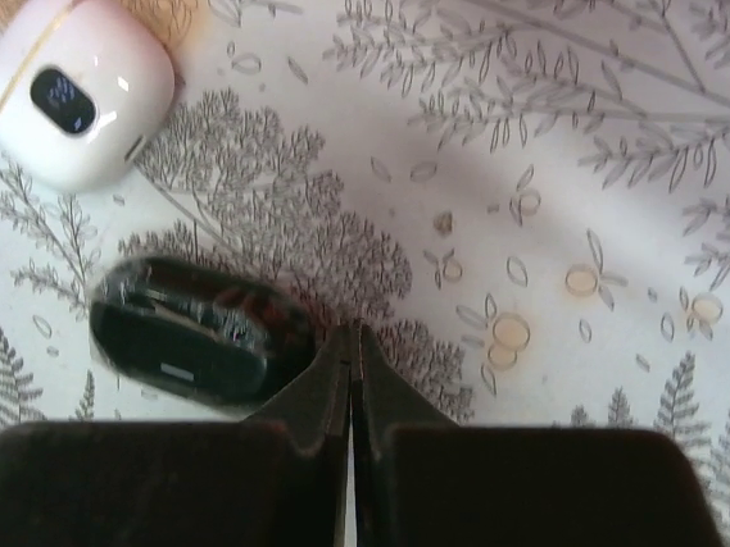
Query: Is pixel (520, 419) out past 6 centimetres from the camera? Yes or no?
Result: Yes.
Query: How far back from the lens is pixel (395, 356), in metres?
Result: About 0.152 metres.
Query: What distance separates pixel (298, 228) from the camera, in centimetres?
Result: About 15.0 centimetres.
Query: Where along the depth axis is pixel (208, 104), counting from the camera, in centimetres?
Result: About 14.8 centimetres.
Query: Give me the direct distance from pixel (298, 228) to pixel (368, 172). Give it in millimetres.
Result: About 27 millimetres.
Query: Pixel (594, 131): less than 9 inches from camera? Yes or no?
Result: Yes.
